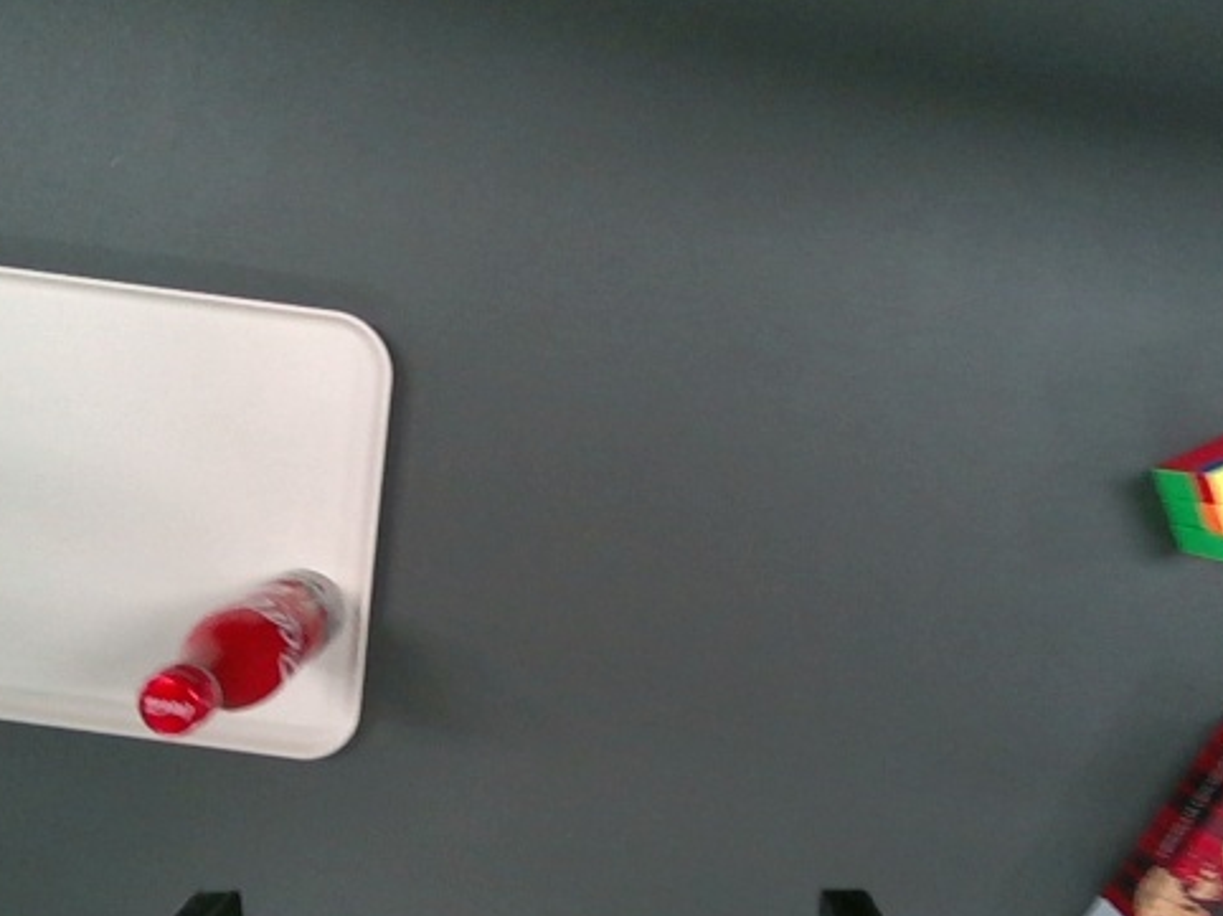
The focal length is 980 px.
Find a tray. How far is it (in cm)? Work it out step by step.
Location: (11, 473)
Endpoints: (27, 721), (86, 281)
Span in the image = √((86 - 27)² + (721 - 281)²) = 444 px
Physical span ≈ 26.7 cm
Distance = focal length × physical span / span in the image = 980 × 26.7 / 444 = 58.9 cm
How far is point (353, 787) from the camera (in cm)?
60.9
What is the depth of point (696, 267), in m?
0.555
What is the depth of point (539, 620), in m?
0.591
